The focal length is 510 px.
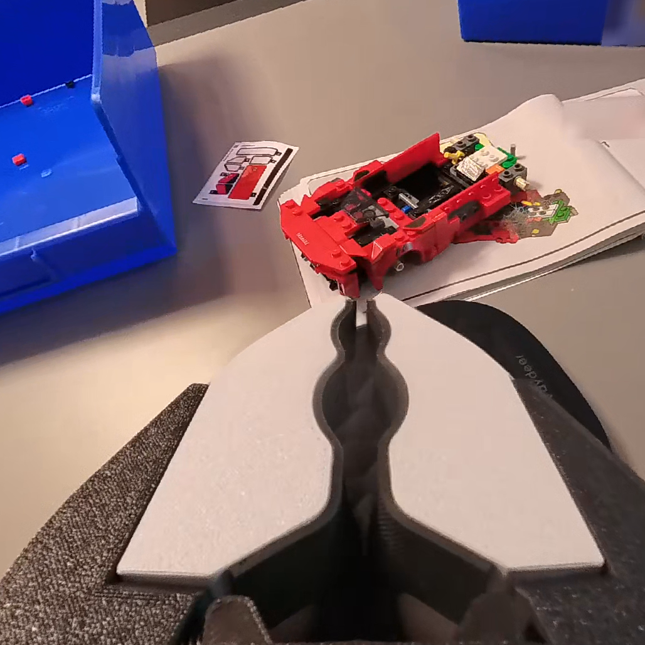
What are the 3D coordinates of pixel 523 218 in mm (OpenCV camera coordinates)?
(116, -58, 278)

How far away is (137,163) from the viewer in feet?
0.917

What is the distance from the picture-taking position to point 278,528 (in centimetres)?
6.9

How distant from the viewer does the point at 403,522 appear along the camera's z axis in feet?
0.225

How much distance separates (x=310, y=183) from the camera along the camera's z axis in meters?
0.336

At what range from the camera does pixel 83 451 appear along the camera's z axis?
259mm

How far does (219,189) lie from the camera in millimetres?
359

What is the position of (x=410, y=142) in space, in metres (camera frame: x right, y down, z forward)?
(0.063, -0.122, 0.344)

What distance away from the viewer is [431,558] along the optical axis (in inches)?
2.62

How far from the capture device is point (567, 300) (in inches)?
9.62

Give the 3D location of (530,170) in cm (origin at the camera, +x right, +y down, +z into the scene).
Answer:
(12.7, -9.0, 29.5)

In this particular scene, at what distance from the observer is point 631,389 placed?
8.30 inches
